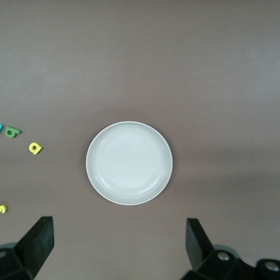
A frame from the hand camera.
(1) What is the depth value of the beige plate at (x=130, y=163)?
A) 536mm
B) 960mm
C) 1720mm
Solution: A
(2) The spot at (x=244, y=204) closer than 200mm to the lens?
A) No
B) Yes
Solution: A
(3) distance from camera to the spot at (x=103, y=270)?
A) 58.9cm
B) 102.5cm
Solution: A
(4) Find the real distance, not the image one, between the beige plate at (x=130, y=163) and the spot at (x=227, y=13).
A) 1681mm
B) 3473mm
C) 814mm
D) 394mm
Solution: D
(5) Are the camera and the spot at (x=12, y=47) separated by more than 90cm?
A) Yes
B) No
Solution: B
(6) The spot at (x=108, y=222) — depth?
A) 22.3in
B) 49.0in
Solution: A
